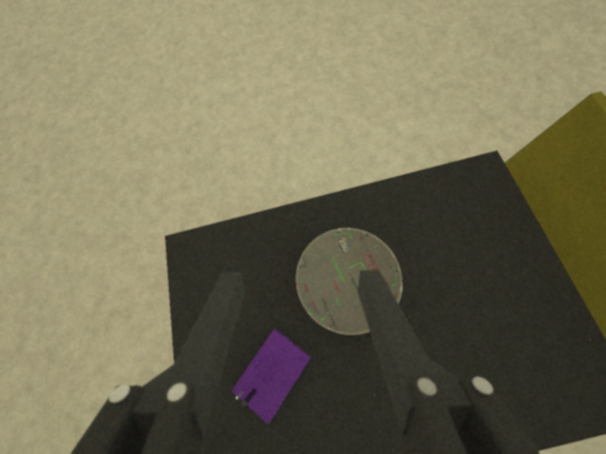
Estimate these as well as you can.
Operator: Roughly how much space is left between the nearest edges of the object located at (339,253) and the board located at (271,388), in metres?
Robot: 0.066 meters
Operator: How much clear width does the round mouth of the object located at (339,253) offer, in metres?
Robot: 0.181 meters
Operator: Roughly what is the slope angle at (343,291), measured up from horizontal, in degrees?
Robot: 0°
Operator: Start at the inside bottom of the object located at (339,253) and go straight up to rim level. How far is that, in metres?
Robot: 0.051 meters
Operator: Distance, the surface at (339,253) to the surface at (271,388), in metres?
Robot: 0.273 meters
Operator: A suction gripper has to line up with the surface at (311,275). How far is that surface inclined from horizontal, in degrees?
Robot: 34°
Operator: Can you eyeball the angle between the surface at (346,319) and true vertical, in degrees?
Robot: 53°
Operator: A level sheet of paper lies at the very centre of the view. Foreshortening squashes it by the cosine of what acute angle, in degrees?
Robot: 18°
